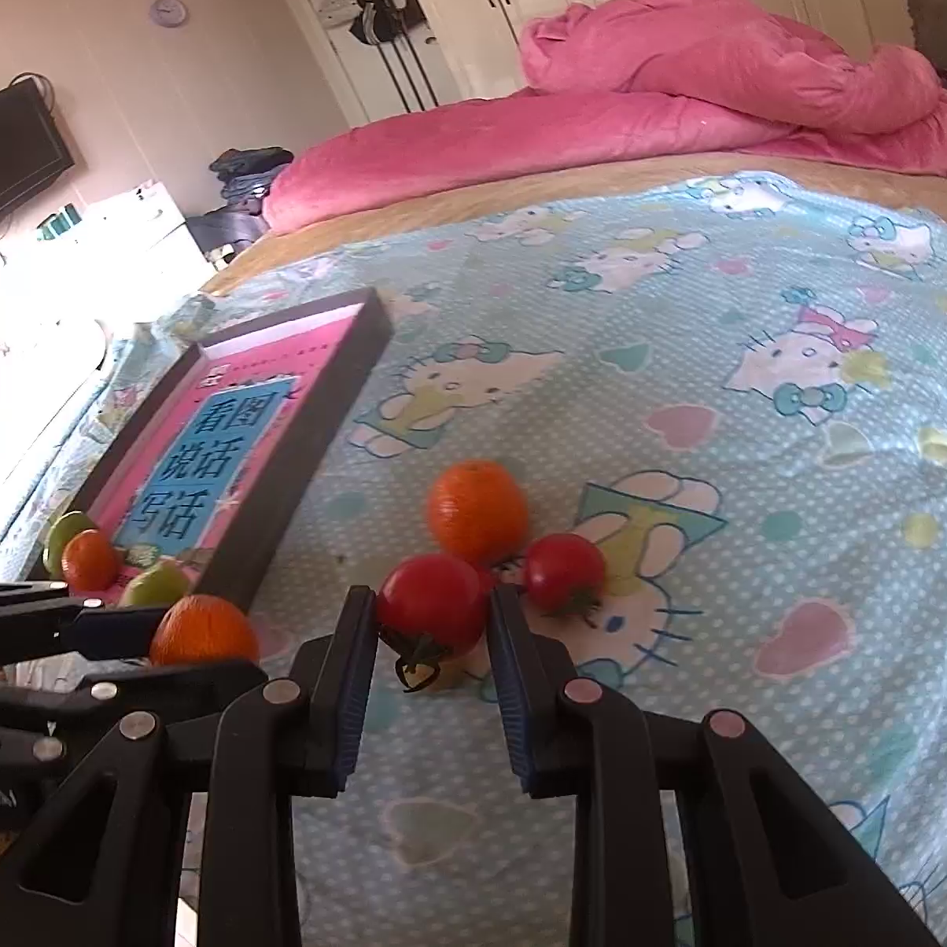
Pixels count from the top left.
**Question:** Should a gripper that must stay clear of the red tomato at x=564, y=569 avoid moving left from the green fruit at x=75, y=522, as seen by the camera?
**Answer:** no

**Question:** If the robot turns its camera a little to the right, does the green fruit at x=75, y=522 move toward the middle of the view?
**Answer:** no

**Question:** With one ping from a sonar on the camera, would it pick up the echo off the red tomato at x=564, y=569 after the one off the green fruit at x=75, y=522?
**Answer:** no

